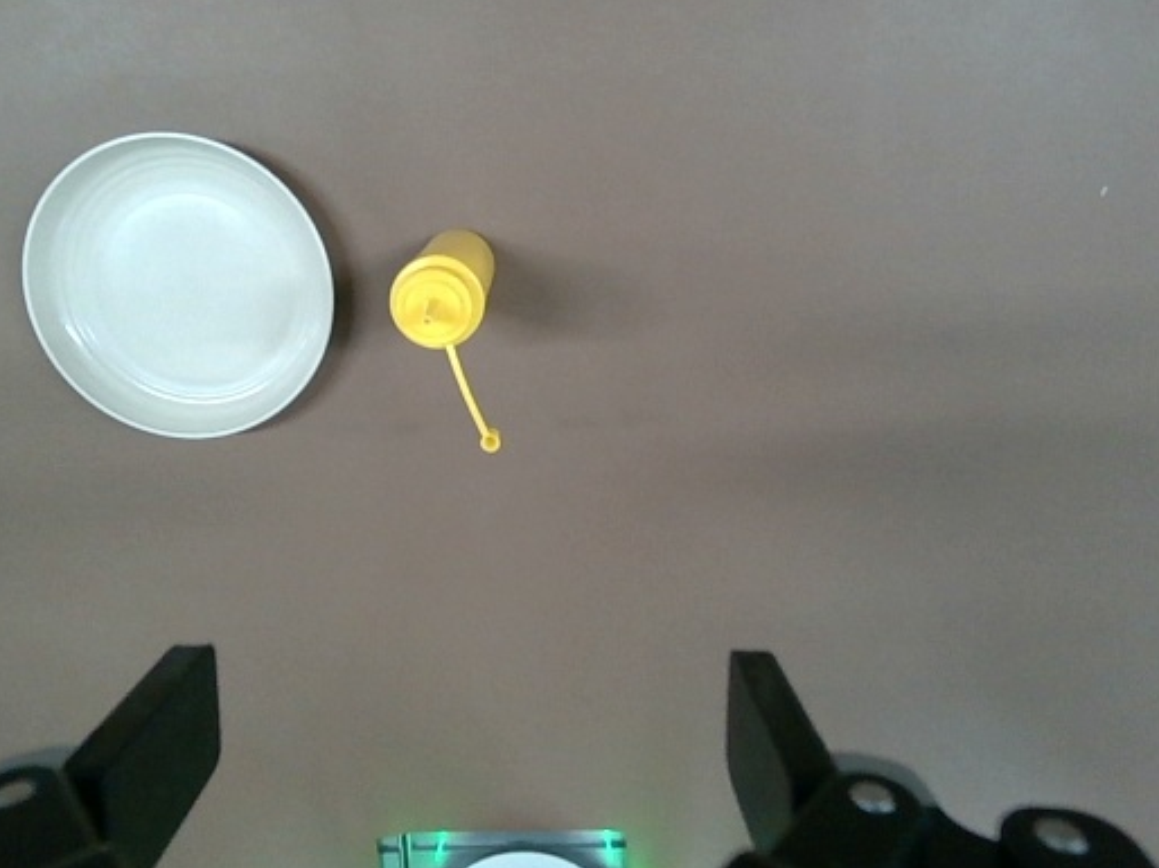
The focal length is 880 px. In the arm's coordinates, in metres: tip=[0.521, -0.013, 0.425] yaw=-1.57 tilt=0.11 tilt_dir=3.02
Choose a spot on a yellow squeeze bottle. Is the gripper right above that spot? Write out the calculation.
Yellow squeeze bottle: pixel (440, 294)
Where the gripper would land: (523, 301)
Offset right in the image ~ -0.037 m
Offset up in the image ~ 0.029 m
Image right, in the arm's axes = (cos(yaw), sin(yaw)) = (cos(-1.57), sin(-1.57)) = (0.001, -1.000)
Image up, in the arm's axes = (-sin(yaw), cos(yaw)) = (1.000, 0.001)
Move = offset right * image right + offset up * image up = -0.037 * (0.001, -1.000) + 0.029 * (1.000, 0.001) = (0.029, 0.037) m
Target = tip + move = (0.521, -0.013) + (0.029, 0.037) = (0.550, 0.024) m
Distance to move = sqrt(0.029**2 + 0.037**2) = 0.047 m
Lined up (within 0.02 m)? 0.047 >= 0.02, so no
